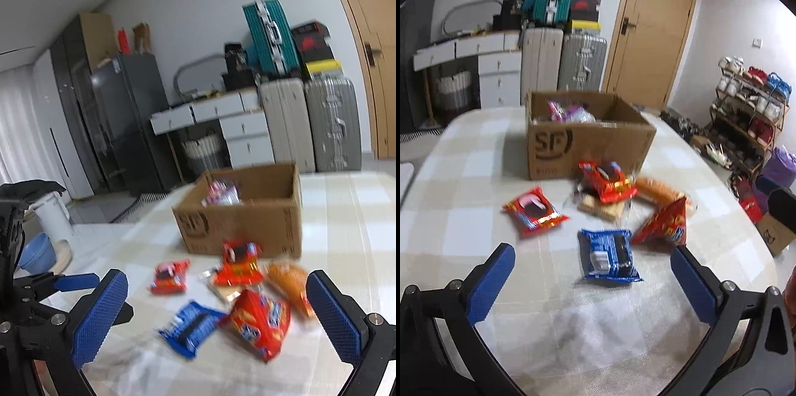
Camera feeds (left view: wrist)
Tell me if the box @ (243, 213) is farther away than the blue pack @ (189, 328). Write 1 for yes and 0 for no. 1
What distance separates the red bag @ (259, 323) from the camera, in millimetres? 207 millimetres.
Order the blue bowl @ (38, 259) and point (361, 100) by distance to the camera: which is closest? The blue bowl @ (38, 259).
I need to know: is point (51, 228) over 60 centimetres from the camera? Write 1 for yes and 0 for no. 1
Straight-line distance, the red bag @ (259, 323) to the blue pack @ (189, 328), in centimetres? 9.6 centimetres.
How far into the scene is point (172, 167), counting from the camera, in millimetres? 2433 millimetres.
